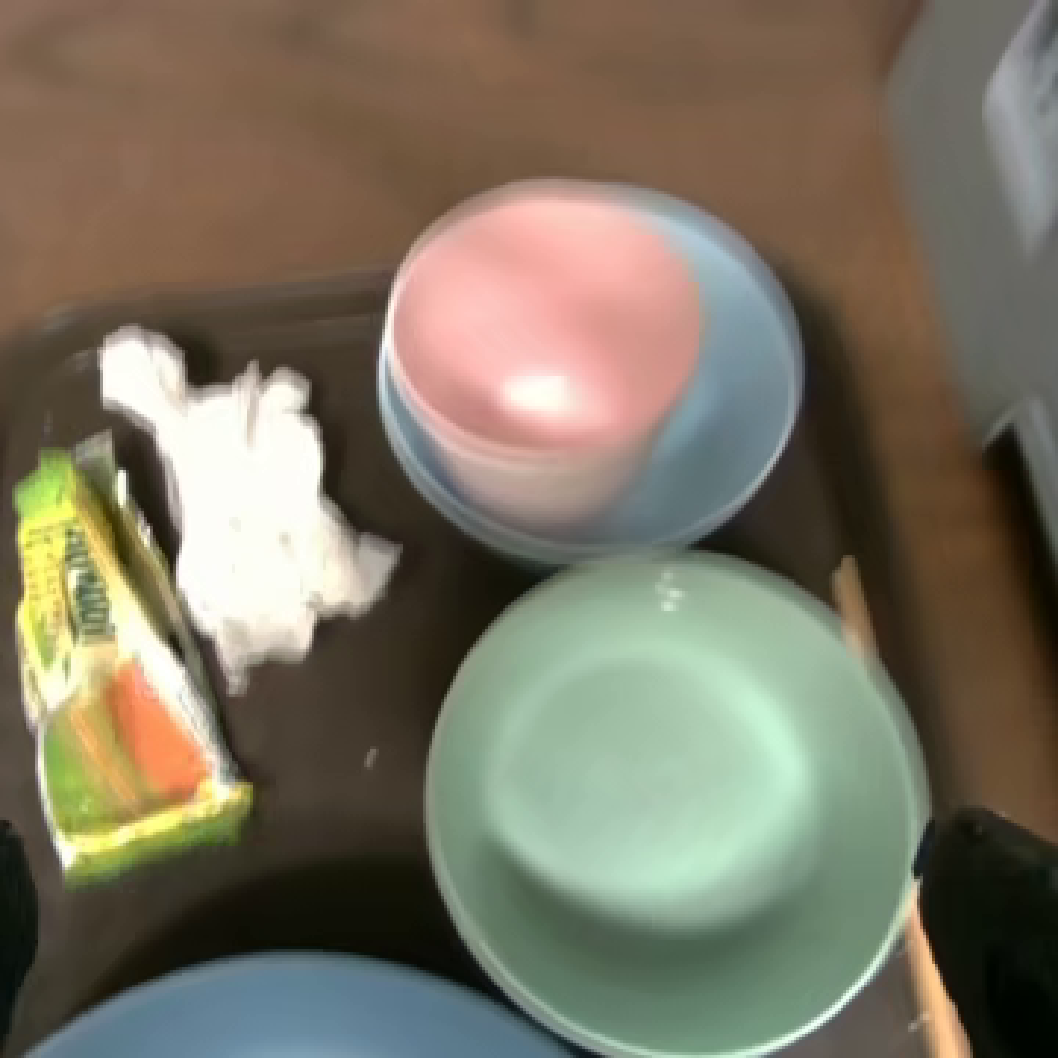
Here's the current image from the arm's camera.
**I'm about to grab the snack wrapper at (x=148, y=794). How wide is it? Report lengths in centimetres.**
5 cm, roughly.

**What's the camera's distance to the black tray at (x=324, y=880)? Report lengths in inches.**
The camera is 11 in from the black tray at (x=324, y=880).

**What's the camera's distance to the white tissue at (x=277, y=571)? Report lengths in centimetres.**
Around 29 cm.

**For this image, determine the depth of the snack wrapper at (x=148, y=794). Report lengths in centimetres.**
Roughly 28 cm from the viewpoint.

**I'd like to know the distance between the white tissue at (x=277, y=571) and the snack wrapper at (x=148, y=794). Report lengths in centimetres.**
My estimate is 7 cm.

